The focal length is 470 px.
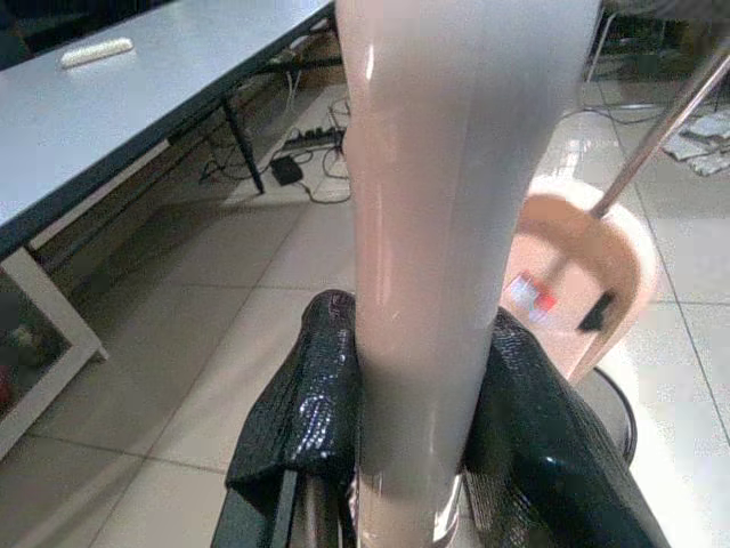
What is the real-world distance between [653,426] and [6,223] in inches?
37.00

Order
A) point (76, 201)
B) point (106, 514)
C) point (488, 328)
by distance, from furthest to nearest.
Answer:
point (106, 514)
point (76, 201)
point (488, 328)

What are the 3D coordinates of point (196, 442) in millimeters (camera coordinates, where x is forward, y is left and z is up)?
(932, 349, -334)

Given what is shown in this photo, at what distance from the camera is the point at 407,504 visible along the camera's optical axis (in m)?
0.084

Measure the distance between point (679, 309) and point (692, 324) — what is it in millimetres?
42

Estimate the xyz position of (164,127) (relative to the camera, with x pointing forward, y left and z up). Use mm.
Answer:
(520, 232, 170)

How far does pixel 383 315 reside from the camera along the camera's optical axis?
63mm

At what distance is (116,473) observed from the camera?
36.10 inches

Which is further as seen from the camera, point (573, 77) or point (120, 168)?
point (120, 168)

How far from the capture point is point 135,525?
32.93 inches

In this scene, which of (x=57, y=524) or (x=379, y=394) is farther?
(x=57, y=524)

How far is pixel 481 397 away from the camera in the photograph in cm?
7.3

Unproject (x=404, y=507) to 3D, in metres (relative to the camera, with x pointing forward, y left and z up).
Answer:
(0.085, -0.006, -0.042)

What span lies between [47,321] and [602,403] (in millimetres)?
1168

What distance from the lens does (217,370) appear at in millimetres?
1060

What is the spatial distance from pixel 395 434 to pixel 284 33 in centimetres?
78.0

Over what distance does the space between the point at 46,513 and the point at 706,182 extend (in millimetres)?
1721

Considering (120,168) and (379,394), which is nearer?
(379,394)

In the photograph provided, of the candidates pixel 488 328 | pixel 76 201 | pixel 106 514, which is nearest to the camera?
pixel 488 328

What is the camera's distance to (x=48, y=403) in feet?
3.520

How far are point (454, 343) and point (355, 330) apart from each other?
0.053 ft

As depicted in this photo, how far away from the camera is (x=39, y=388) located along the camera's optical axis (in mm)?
1046

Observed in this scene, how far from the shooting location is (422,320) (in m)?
0.061
